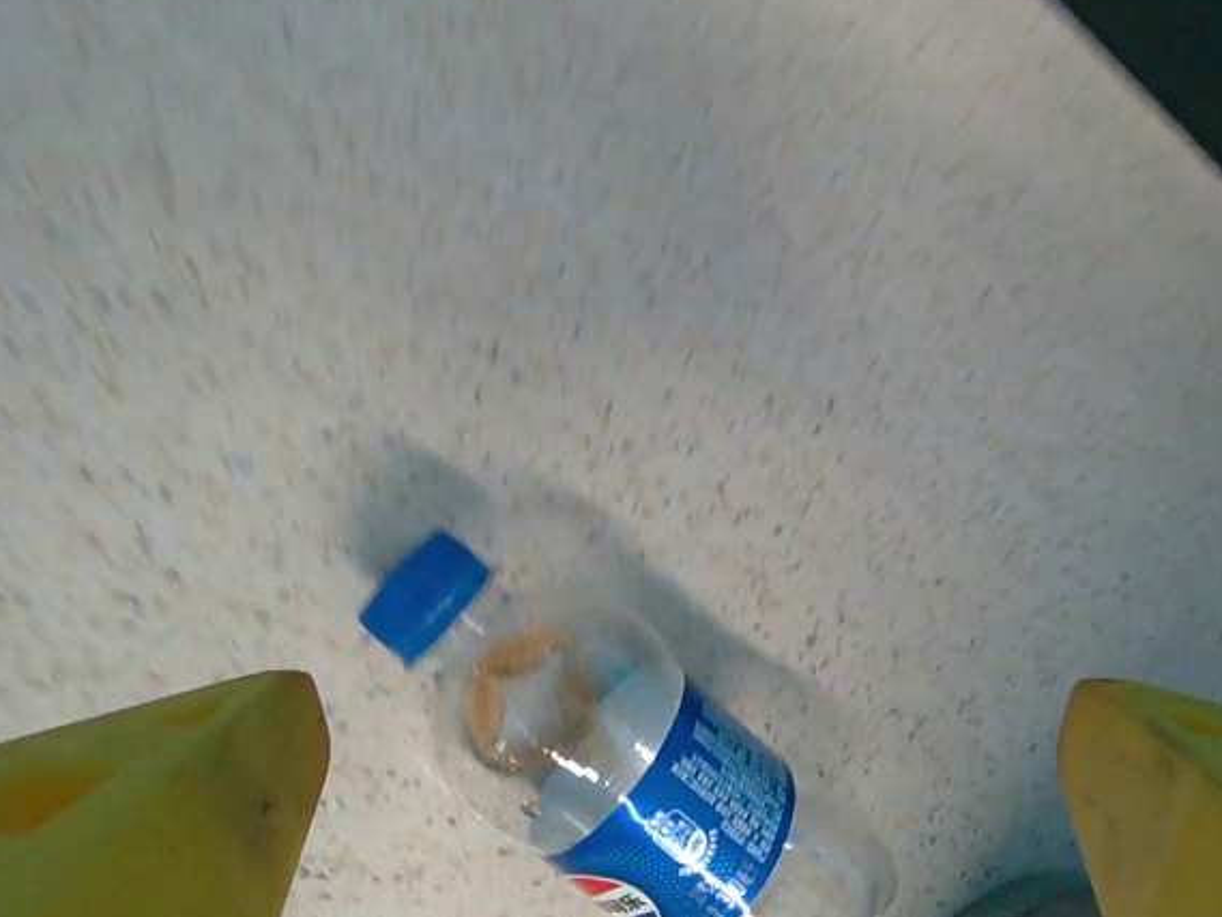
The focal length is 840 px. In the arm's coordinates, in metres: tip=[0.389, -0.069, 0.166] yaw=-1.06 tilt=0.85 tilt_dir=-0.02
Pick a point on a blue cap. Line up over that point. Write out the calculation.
Blue cap: at (432, 587)
Spot straight below the gripper: (430, 663)
Error right in the picture ≈ -0.002 m
Error up in the picture ≈ 0.017 m
Picture right, in the arm's axes = (cos(yaw), sin(yaw)) = (cos(-1.06), sin(-1.06)) = (0.489, -0.872)
Picture up, in the arm's axes = (-sin(yaw), cos(yaw)) = (0.872, 0.489)
Move = error right × picture right + error up × picture up = -0.002 × (0.489, -0.872) + 0.017 × (0.872, 0.489) = (0.014, 0.010) m
Target = tip + move = (0.389, -0.069) + (0.014, 0.010) = (0.403, -0.059) m
Length of the move = √(0.014² + 0.010²) = 0.017 m
Lined up to begin with (within 0.02 m)? 0.017 < 0.02, so yes
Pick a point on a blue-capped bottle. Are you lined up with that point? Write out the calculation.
Blue-capped bottle: at (576, 737)
Spot straight below the gripper: (430, 663)
Error right in the picture ≈ 0.032 m
Error up in the picture ≈ -0.017 m
Picture right, in the arm's axes = (cos(yaw), sin(yaw)) = (cos(-1.06), sin(-1.06)) = (0.489, -0.872)
Picture up, in the arm's axes = (-sin(yaw), cos(yaw)) = (0.872, 0.489)
Move = error right × picture right + error up × picture up = 0.032 × (0.489, -0.872) + (-0.017) × (0.872, 0.489) = (0.001, -0.036) m
Target = tip + move = (0.389, -0.069) + (0.001, -0.036) = (0.390, -0.105) m
Length of the move = √(0.001² + (-0.036)²) = 0.036 m
Lined up (within 0.02 m)? 0.036 ≥ 0.02, so no
